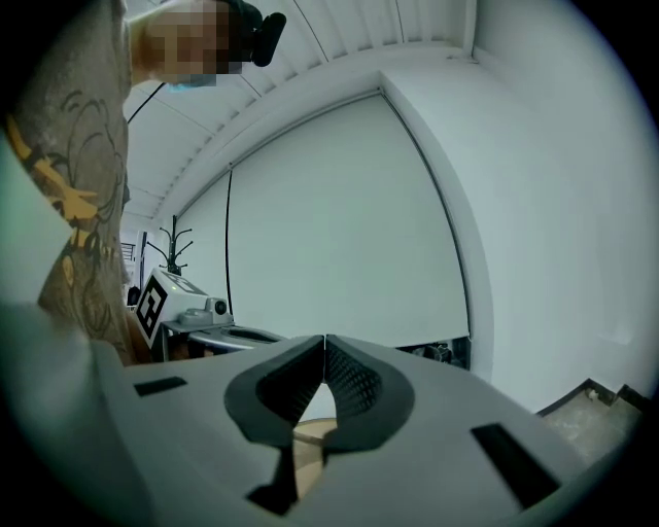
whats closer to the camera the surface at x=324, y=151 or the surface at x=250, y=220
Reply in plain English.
Closer: the surface at x=324, y=151
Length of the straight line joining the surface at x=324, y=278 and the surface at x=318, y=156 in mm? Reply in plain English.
About 901 millimeters apart.
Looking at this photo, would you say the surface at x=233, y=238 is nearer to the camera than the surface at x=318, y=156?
No.
